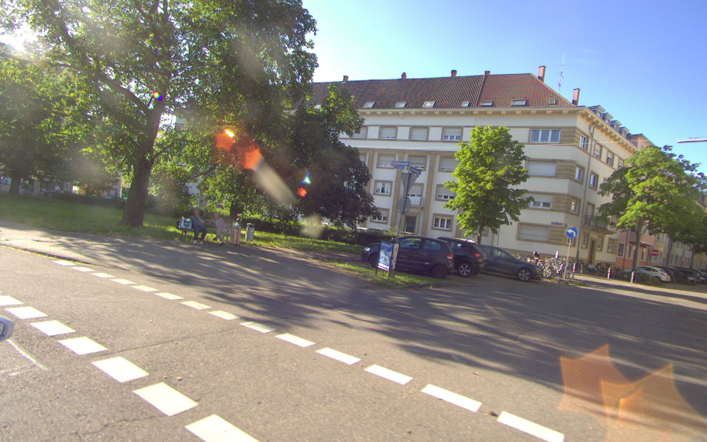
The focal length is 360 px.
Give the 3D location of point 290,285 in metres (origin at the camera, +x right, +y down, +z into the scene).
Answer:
(-1.62, 1.31, 9.12)

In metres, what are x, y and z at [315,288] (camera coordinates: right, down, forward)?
(-0.99, 1.37, 9.06)

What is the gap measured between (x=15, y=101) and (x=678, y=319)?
25245 millimetres

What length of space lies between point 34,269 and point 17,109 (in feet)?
40.8

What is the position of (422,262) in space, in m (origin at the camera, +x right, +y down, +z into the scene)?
(2.58, 1.18, 14.00)

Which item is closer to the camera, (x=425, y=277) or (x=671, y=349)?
(x=671, y=349)

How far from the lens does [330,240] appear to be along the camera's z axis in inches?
1044

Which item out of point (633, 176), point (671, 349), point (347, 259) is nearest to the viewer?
point (671, 349)

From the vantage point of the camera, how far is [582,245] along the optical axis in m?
37.9

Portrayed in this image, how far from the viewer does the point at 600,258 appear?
41.3 m

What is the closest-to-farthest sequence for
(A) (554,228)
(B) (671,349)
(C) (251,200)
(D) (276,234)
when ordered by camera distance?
(B) (671,349), (C) (251,200), (D) (276,234), (A) (554,228)

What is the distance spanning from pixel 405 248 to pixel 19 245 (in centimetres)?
1159

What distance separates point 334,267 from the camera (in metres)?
12.9

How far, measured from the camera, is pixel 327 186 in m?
18.0

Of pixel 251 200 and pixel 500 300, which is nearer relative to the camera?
pixel 500 300

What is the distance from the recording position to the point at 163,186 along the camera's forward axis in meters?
22.3

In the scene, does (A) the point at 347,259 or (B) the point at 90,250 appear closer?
(B) the point at 90,250

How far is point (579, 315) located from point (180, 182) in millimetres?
22273

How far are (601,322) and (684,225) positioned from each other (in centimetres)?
3535

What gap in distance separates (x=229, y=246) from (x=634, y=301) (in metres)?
16.3

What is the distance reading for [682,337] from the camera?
8.53m

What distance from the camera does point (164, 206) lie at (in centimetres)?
2231

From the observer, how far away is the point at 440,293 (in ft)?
34.9
